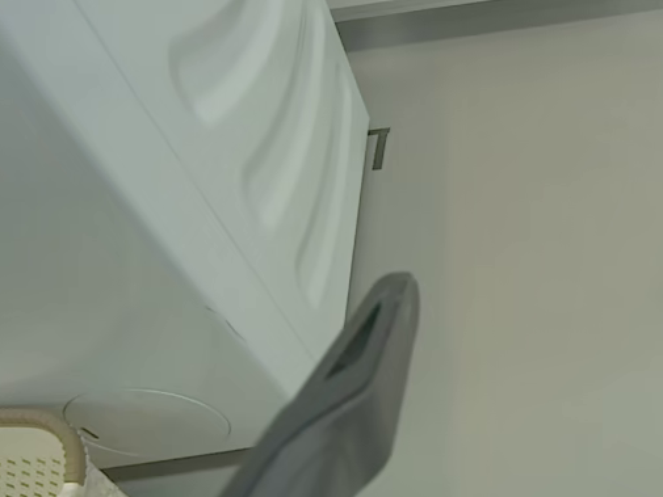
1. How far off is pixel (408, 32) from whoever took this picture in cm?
99.6 centimeters
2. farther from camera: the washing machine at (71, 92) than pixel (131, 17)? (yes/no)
no
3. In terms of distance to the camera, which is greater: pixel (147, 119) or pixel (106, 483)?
pixel (106, 483)
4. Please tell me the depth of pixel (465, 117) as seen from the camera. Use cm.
81.2 centimeters
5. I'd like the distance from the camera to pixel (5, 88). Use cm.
30.5 centimeters
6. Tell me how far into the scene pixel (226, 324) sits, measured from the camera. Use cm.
41.5 centimeters
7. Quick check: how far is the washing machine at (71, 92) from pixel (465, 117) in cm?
57.3 centimeters
